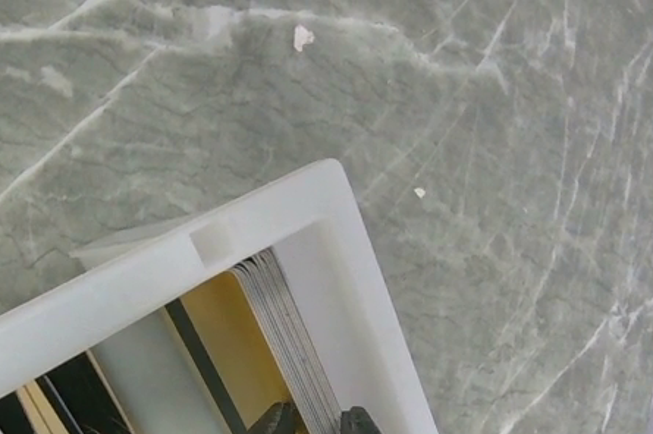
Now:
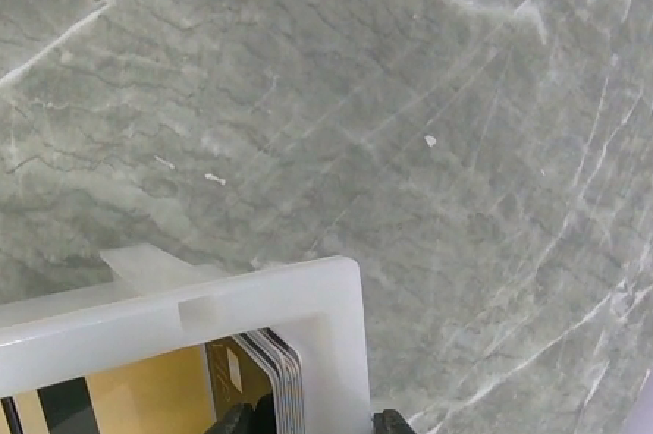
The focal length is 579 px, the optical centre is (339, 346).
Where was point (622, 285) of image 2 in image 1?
[616, 308]
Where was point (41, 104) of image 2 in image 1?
[56, 198]
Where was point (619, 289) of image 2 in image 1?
[614, 312]
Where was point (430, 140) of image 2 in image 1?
[420, 191]
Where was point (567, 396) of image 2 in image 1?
[584, 425]
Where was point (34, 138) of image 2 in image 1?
[51, 231]
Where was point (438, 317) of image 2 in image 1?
[451, 361]
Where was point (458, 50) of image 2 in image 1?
[432, 107]
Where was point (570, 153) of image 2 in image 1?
[546, 189]
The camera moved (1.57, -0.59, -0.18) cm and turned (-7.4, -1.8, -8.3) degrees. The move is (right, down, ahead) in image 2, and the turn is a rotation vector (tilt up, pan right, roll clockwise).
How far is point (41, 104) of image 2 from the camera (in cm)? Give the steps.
In image 1: (56, 198)
Lens distortion: small
Corrected for the turn = (56, 198) rotated by (7.4, 1.8, 8.3) degrees = (96, 78)
Shift in x = 96 - 41 = 55 px
Pixels from centre = 96 - 339 = -243 px
Depth = (focal length * move right - pixels from centre * move ahead) / shift = (579 * 1.57 - (-243) * (-0.18)) / 55 = (909.03 - 43.74) / 55 = 865.29 / 55 = 15.7 cm
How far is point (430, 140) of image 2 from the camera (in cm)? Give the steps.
In image 1: (420, 191)
Lens distortion: small
Corrected for the turn = (420, 191) rotated by (7.4, 1.8, 8.3) degrees = (471, 122)
Shift in x = 471 - 430 = 41 px
Pixels from centre = 471 - 339 = 132 px
Depth = (focal length * move right - pixels from centre * move ahead) / shift = (579 * 1.57 - 132 * (-0.18)) / 41 = (909.03 - (-23.76)) / 41 = 932.79 / 41 = 22.8 cm
